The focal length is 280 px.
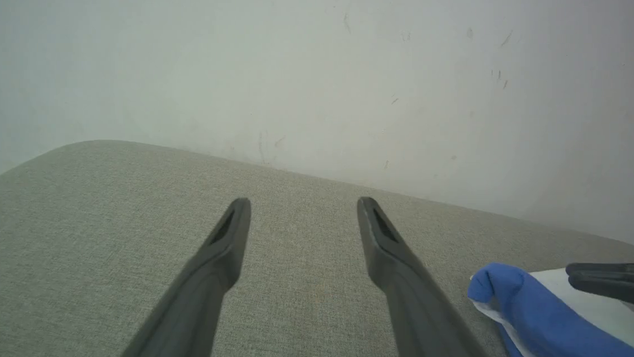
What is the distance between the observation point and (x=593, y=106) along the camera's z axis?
480mm

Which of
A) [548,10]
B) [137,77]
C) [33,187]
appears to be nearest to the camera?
[33,187]

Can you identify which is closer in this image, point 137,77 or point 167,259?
point 167,259

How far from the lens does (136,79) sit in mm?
513

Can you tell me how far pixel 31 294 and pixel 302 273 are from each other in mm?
203

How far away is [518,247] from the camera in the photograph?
311 mm

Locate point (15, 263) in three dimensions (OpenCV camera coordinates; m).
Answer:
(-0.244, 0.070, 0.211)

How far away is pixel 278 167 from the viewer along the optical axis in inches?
23.28

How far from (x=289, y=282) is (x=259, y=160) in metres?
0.389

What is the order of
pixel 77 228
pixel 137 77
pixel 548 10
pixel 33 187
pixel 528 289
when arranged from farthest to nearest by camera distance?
pixel 137 77 > pixel 548 10 > pixel 33 187 > pixel 77 228 > pixel 528 289

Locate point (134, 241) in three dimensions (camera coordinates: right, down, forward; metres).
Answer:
(-0.164, 0.057, 0.246)

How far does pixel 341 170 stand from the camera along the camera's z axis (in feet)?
1.916

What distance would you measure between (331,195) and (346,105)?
0.231 m

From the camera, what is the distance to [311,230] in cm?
28.6

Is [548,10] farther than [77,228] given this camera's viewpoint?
Yes

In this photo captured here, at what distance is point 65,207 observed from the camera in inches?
10.72

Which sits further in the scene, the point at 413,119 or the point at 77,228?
the point at 413,119

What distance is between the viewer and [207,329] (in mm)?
64

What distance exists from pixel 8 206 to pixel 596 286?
515 mm

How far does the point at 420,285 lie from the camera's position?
6.8 cm

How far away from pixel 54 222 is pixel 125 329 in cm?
15.2

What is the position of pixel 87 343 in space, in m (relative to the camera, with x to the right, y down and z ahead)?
(-0.148, 0.107, 0.174)

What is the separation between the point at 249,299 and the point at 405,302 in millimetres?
176
